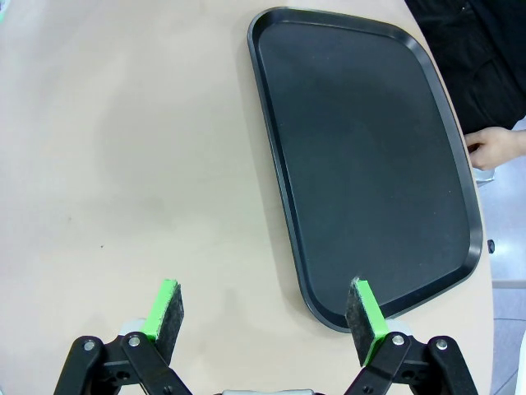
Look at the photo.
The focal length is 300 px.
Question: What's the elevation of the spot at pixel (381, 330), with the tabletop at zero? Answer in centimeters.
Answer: about 15.3 cm

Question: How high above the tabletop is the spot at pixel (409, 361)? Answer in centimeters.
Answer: about 16.5 cm

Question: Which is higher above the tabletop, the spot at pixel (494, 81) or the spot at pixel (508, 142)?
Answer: the spot at pixel (494, 81)

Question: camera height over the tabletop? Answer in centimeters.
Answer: about 24.0 cm

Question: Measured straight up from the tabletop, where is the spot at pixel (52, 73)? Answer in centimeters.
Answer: about 0.0 cm

